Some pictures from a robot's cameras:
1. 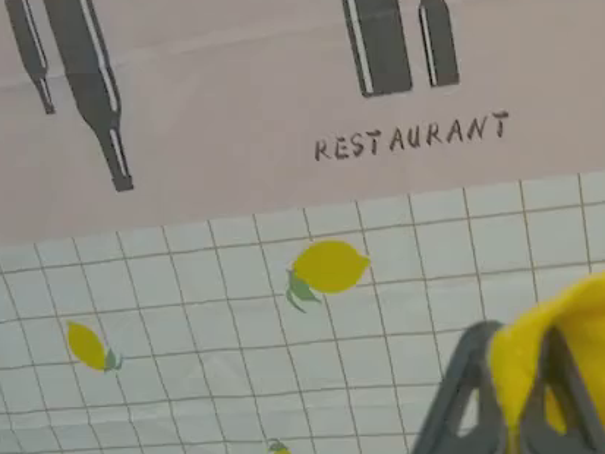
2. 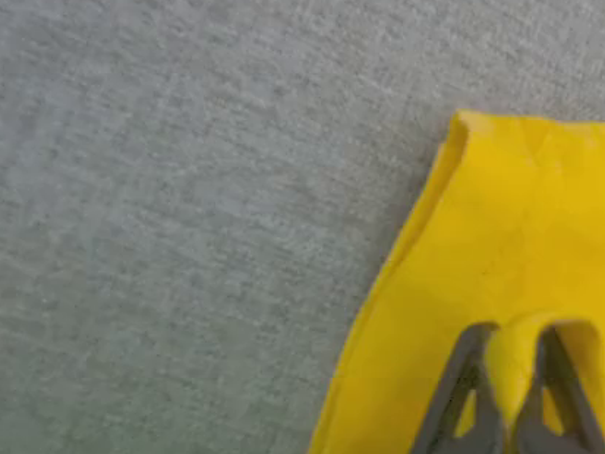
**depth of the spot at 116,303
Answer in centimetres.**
11.2 cm

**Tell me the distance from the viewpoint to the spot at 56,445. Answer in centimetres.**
10.9 cm

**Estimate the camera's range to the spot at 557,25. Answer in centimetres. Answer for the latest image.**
12.9 cm

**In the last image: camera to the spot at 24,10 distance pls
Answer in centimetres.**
11.6 cm

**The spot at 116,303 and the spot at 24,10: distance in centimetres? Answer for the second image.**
4.4 cm

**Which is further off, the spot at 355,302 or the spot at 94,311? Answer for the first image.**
the spot at 94,311

